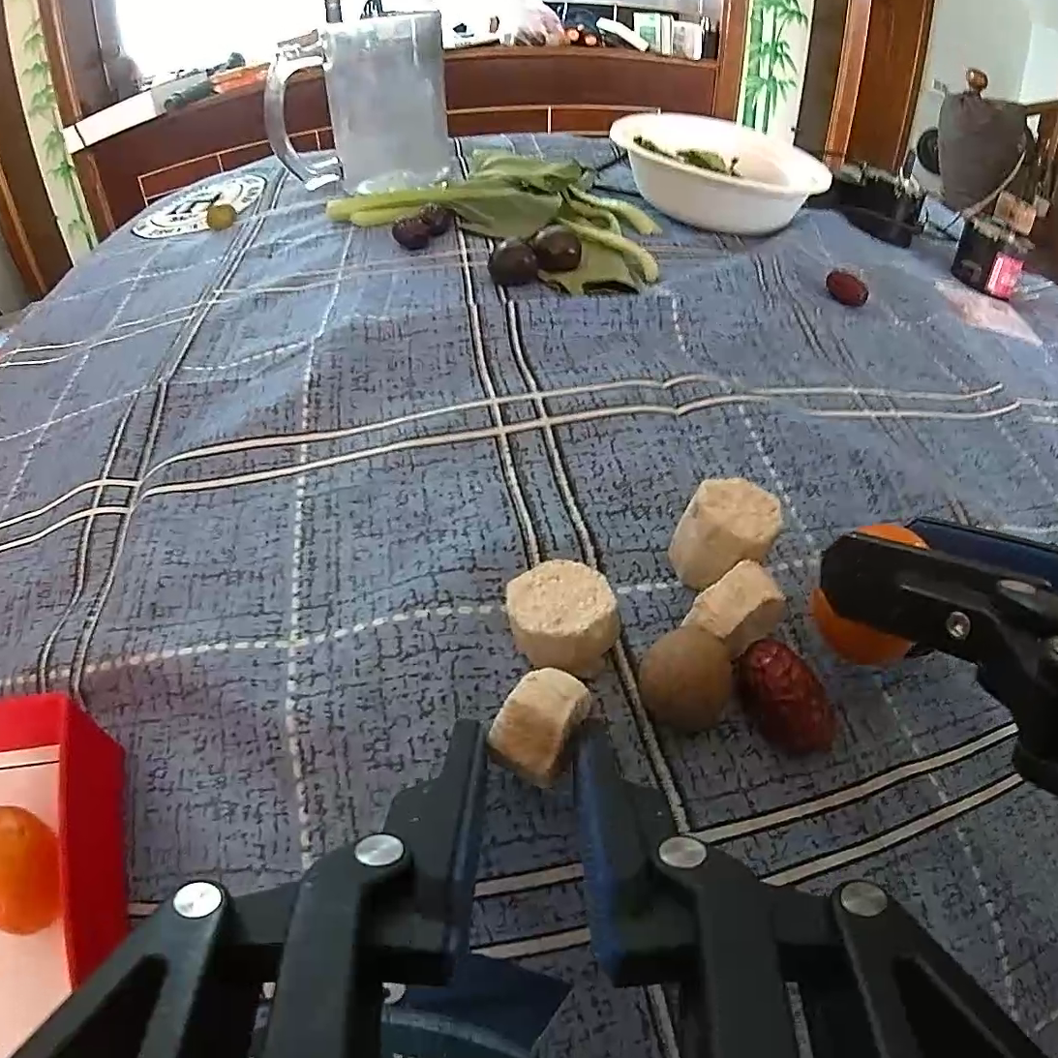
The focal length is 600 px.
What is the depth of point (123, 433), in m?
0.204
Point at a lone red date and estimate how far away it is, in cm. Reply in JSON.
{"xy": [847, 287], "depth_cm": 26.4}
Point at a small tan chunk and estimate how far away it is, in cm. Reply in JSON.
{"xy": [540, 724], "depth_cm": 11.4}
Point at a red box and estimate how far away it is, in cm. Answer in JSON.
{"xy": [87, 803], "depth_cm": 10.3}
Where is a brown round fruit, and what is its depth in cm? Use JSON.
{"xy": [684, 676], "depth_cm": 12.5}
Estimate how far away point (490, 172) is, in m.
0.328
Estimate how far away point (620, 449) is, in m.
0.191
